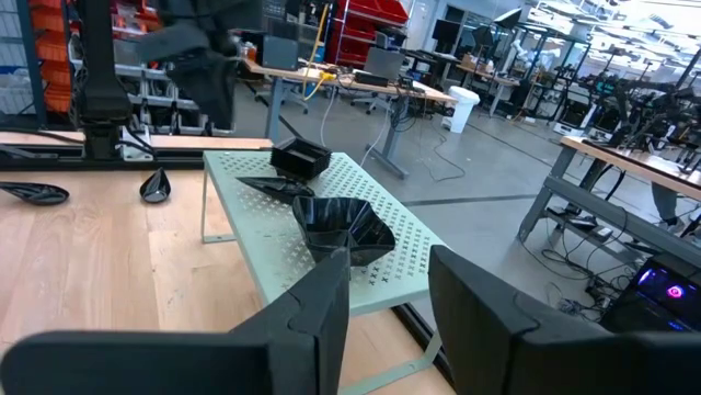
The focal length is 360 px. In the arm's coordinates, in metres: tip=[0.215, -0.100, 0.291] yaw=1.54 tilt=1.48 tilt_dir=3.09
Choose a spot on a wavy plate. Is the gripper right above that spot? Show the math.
Wavy plate: at (345, 224)
Going straight down, the gripper lands: below the picture
Error right in the picture ≈ 0.009 m
Error up in the picture ≈ 0.245 m
Picture right, in the arm's axes = (cos(yaw), sin(yaw)) = (cos(1.54), sin(1.54)) = (0.031, 1.000)
Picture up, in the arm's axes = (-sin(yaw), cos(yaw)) = (-1.000, 0.031)
Move = error right × picture right + error up × picture up = 0.009 × (0.031, 1.000) + 0.245 × (-1.000, 0.031) = (-0.245, 0.017) m
New position = tip + move = (0.215, -0.100) + (-0.245, 0.017) = (-0.030, -0.083) m
Length of the move = √((-0.245)² + 0.017²) = 0.246 m
Lined up (within 0.02 m)? 0.246 ≥ 0.02, so no
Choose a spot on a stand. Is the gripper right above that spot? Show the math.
Stand: at (264, 235)
Going straight down, the gripper lands: below the picture
Error right in the picture ≈ -0.071 m
Error up in the picture ≈ 0.219 m
Picture right, in the arm's axes = (cos(yaw), sin(yaw)) = (cos(1.54), sin(1.54)) = (0.031, 1.000)
Picture up, in the arm's axes = (-sin(yaw), cos(yaw)) = (-1.000, 0.031)
Move = error right × picture right + error up × picture up = -0.071 × (0.031, 1.000) + 0.219 × (-1.000, 0.031) = (-0.221, -0.064) m
New position = tip + move = (0.215, -0.100) + (-0.221, -0.064) = (-0.006, -0.164) m
Length of the move = √((-0.221)² + (-0.064)²) = 0.230 m
Lined up (within 0.02 m)? 0.230 ≥ 0.02, so no
